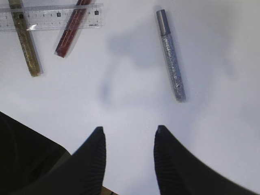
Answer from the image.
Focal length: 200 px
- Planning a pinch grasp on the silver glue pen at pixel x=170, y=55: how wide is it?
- roughly 1.6 centimetres
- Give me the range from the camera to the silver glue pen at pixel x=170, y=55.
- roughly 27.4 centimetres
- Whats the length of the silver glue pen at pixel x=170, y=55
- roughly 12.9 centimetres
